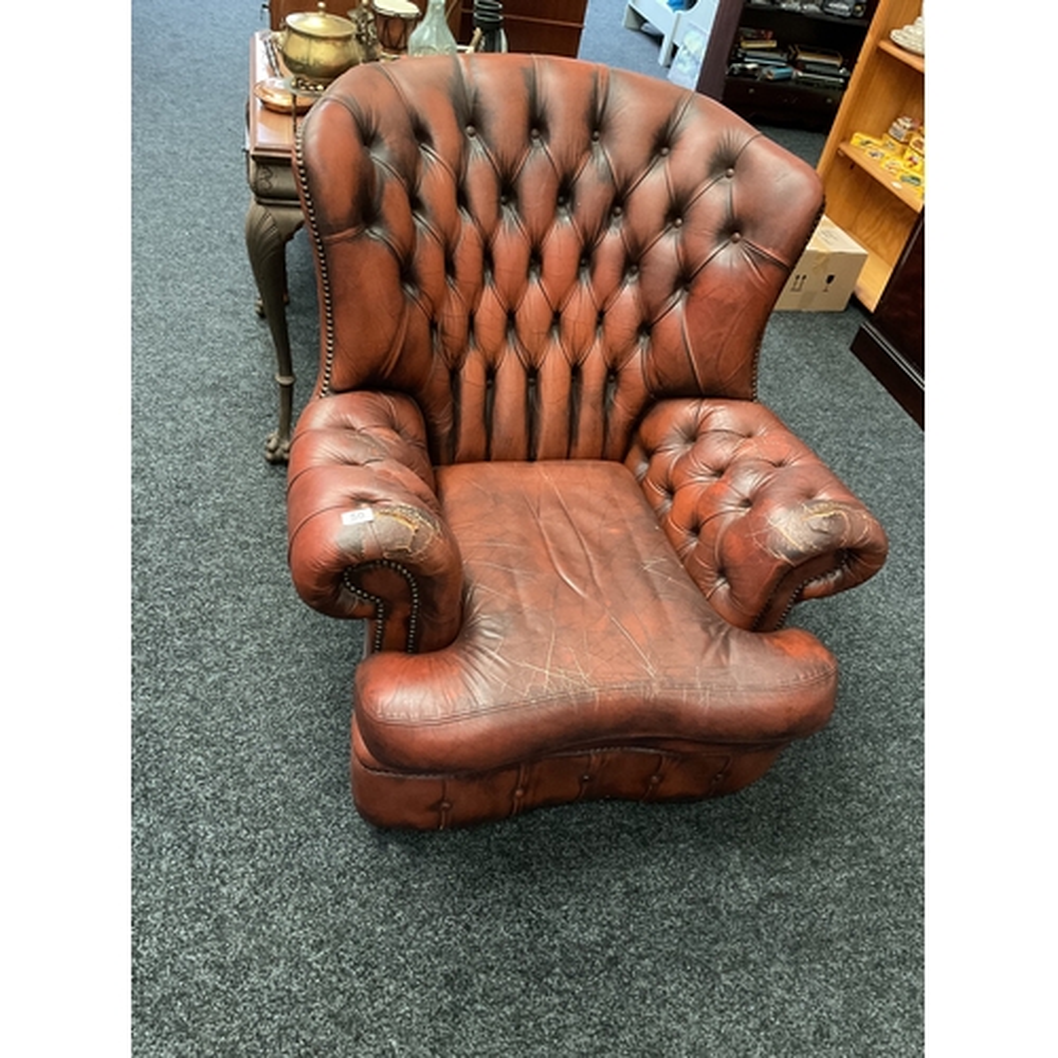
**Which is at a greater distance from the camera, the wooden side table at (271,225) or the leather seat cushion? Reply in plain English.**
Between the wooden side table at (271,225) and the leather seat cushion, the object deeper in the scene is the wooden side table.

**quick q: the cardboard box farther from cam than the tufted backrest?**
yes

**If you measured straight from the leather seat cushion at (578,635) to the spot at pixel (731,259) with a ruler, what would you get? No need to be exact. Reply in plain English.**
As the crow flies, the leather seat cushion at (578,635) to the spot at pixel (731,259) is 0.7 m.

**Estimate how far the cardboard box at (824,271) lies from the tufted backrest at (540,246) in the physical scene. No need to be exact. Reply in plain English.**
Measured in 3D, the distance from the tufted backrest at (540,246) to the cardboard box at (824,271) is 1.6 m.

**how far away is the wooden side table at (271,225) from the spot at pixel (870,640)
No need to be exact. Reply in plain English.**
A string stretched from the spot at pixel (870,640) to the wooden side table at (271,225) would measure 1.3 m.

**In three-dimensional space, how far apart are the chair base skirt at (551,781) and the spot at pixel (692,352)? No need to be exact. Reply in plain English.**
The actual distance between the chair base skirt at (551,781) and the spot at pixel (692,352) is close to 0.7 m.

